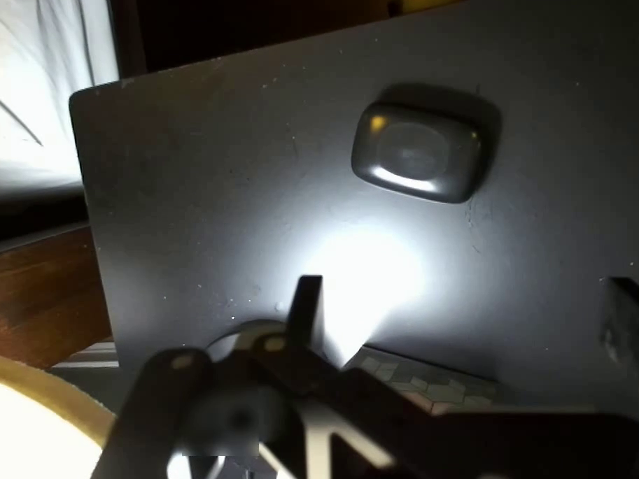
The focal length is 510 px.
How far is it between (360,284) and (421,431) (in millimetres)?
326

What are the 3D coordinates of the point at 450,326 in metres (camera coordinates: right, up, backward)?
(0.099, -0.066, -0.382)

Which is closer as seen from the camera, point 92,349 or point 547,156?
point 547,156

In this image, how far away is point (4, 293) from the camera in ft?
1.644

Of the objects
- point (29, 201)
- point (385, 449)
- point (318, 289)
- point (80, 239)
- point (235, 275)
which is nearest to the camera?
point (385, 449)

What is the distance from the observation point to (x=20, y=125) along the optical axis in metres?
0.595

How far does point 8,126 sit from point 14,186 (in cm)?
10.3

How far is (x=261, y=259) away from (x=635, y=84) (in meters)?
0.302

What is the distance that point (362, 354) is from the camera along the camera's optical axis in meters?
0.403

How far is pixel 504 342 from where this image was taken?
1.209 ft

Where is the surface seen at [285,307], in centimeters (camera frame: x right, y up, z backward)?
(-2.8, -5.7, -43.3)

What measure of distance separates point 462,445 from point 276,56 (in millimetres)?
375

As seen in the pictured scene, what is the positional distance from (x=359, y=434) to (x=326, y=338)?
0.345 meters

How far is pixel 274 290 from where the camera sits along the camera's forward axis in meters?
0.435

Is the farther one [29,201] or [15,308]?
[29,201]

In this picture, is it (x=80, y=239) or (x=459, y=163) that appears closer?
(x=459, y=163)

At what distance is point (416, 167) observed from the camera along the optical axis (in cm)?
34.8

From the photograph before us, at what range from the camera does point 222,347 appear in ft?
1.486

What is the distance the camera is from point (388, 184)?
14.23 inches

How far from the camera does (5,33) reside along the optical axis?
22.92 inches

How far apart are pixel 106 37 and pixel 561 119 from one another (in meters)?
0.549

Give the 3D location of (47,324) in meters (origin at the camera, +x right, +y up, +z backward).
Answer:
(-0.267, -0.084, -0.530)

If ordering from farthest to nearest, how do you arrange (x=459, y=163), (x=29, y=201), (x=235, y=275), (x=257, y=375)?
(x=29, y=201)
(x=235, y=275)
(x=459, y=163)
(x=257, y=375)
